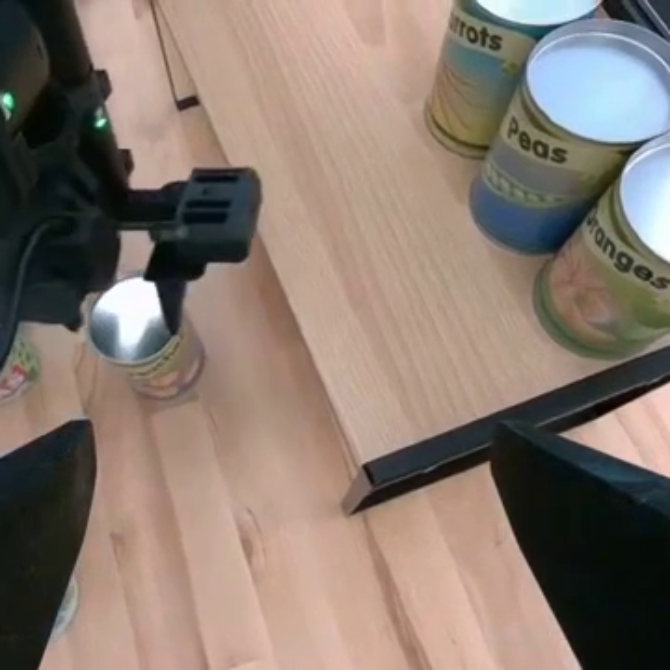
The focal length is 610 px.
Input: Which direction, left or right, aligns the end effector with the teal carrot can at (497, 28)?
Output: For the teal carrot can at (497, 28), it's right.
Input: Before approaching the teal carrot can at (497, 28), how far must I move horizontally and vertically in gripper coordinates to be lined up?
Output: You'd move 108 mm right and 93 mm up.
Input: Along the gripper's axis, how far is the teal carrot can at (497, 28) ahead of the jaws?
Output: 221 mm forward.
